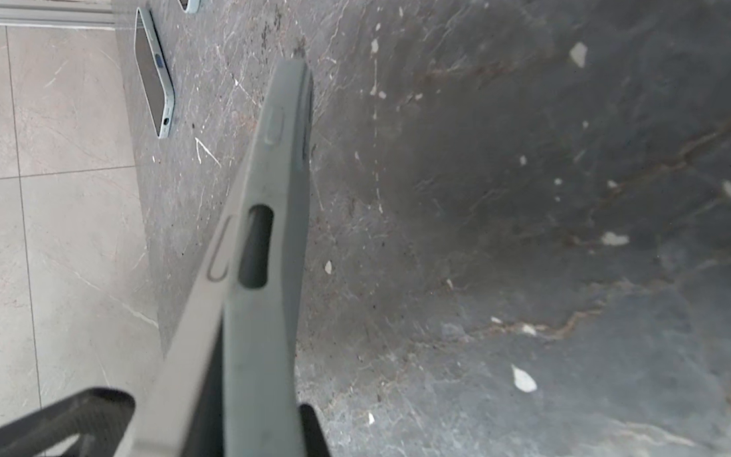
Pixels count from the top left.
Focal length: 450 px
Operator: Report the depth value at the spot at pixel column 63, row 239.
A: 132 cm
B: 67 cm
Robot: B
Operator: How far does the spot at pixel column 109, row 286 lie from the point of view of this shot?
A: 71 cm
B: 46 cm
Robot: A
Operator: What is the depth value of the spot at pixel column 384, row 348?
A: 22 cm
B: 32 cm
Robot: A
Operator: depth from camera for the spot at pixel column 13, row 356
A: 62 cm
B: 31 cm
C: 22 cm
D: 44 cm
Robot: A
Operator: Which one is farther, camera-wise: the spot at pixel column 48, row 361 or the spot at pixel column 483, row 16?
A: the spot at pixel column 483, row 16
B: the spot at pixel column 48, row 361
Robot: B
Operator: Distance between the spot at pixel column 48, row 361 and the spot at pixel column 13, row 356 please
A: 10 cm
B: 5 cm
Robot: B
